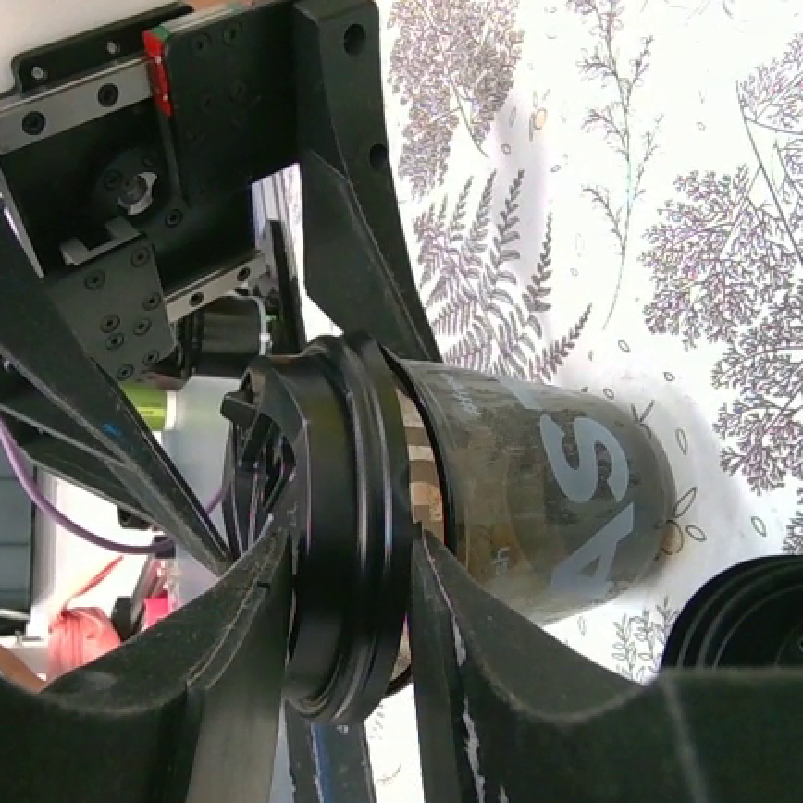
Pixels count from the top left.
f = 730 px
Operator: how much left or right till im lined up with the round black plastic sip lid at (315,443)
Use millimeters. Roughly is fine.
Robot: left 6
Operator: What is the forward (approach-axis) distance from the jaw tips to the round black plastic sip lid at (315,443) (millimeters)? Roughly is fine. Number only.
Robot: 10
